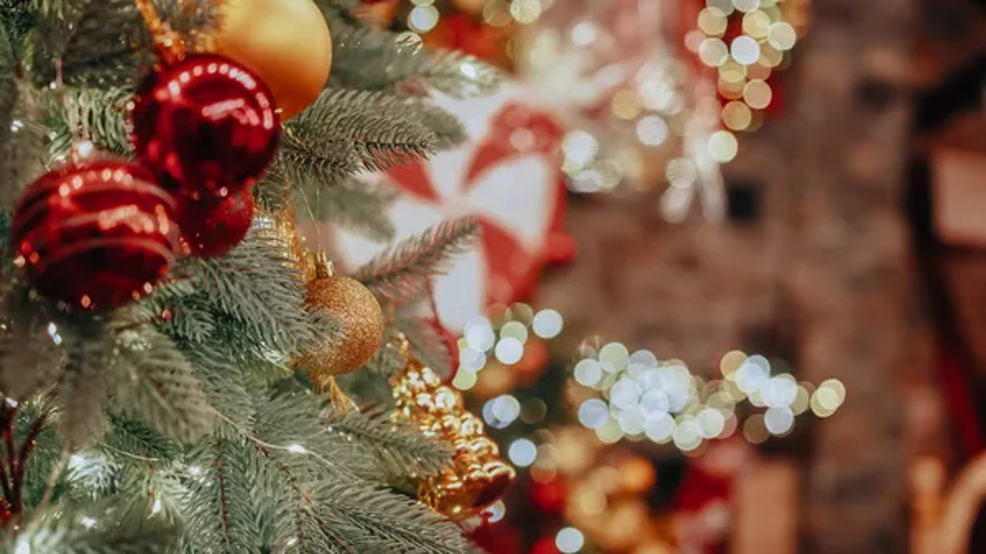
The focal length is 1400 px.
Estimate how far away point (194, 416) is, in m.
0.644
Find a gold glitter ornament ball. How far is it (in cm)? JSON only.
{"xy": [350, 323], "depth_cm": 79.3}
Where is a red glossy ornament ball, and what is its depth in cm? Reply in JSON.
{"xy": [96, 234], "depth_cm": 62.5}
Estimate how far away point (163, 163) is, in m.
0.662
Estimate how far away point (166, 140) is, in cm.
66.0
